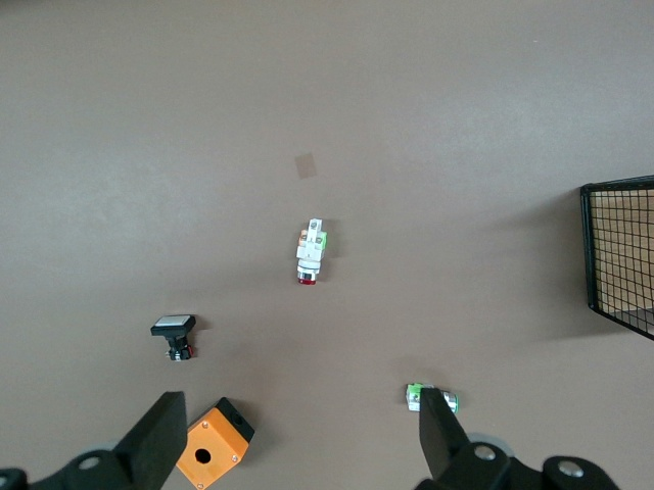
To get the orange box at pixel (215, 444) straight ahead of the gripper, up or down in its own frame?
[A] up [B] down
B
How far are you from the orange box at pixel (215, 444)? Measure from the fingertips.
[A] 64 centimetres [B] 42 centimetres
B
